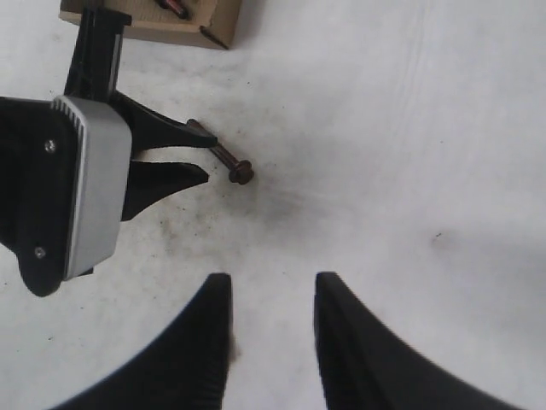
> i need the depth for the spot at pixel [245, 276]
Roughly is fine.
Approximately 317 millimetres.
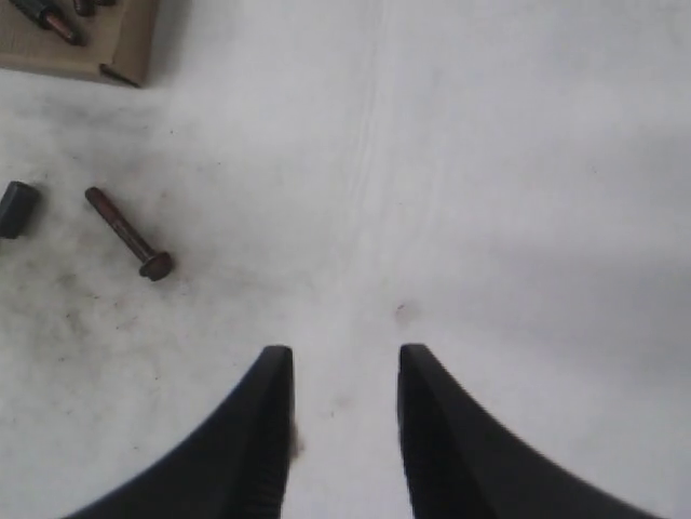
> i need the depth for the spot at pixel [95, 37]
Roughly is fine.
Approximately 341 millimetres.
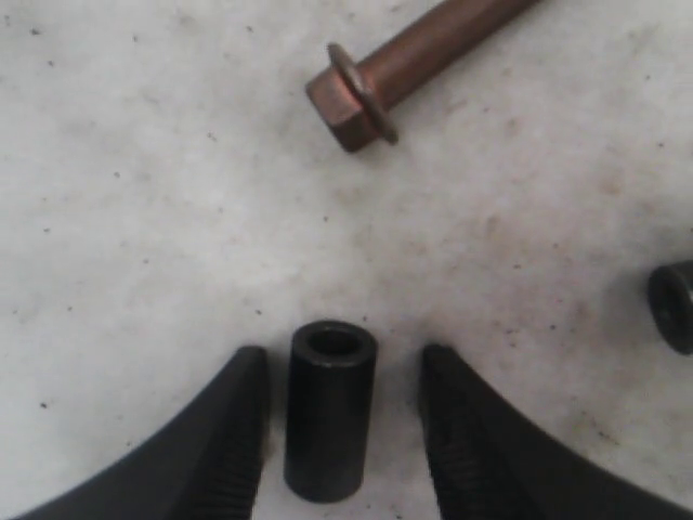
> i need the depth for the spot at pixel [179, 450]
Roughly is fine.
Approximately 75 millimetres.
